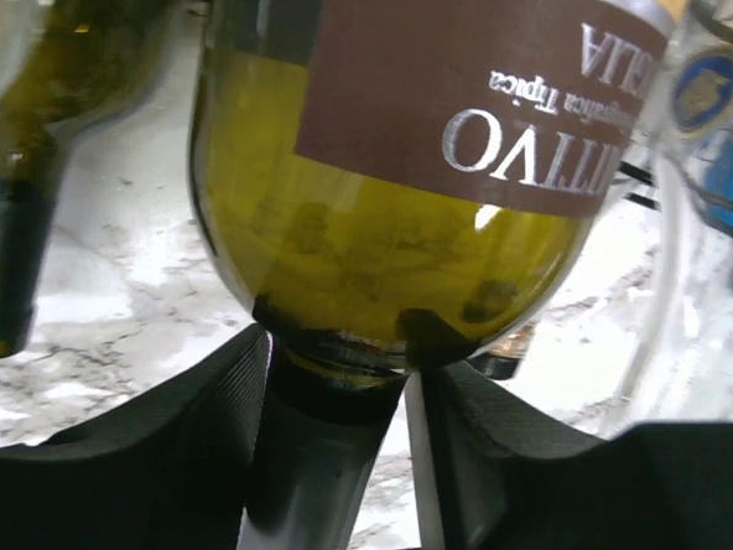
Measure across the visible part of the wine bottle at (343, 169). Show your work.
True span ≈ 6.8 cm
Edges: (193, 169), (614, 169)
Apparent span = 614 − 193 = 421 px
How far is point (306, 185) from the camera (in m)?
0.08
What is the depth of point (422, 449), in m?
0.10
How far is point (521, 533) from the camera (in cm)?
5.3
